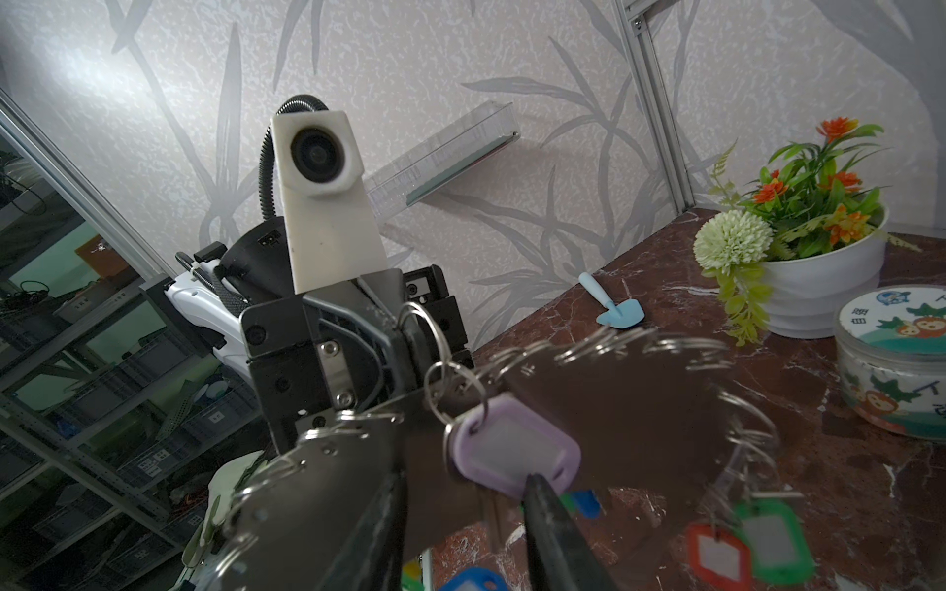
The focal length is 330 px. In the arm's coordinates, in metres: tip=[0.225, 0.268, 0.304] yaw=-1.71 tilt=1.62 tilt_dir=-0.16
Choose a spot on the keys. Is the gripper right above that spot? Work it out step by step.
Keys: at (511, 456)
Going straight down, the gripper lands at: (456, 488)
Error right in the image ≈ 0.020 m
Error up in the image ≈ -0.003 m
Image right, in the arm's axes = (cos(yaw), sin(yaw)) = (cos(-1.71), sin(-1.71)) = (-0.139, -0.990)
Image up, in the arm's axes = (-sin(yaw), cos(yaw)) = (0.990, -0.139)
Move = error right × image right + error up × image up = 0.020 × (-0.139, -0.990) + (-0.003) × (0.990, -0.139) = (-0.006, -0.019) m
Target = tip + move = (0.225, 0.268) + (-0.006, -0.019) = (0.219, 0.249) m
Distance to move = √((-0.006)² + (-0.019)²) = 0.01992 m
Lined up (within 0.02 m)? 0.01992 < 0.02, so yes
